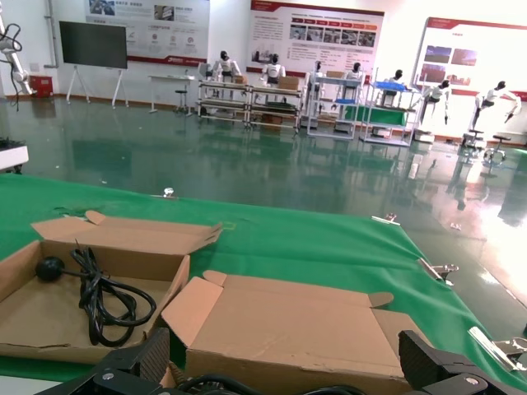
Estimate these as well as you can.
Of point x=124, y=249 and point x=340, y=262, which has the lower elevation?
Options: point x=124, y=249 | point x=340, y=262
point x=340, y=262
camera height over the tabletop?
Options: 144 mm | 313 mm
313 mm
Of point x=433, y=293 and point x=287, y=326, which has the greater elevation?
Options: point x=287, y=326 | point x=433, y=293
point x=287, y=326
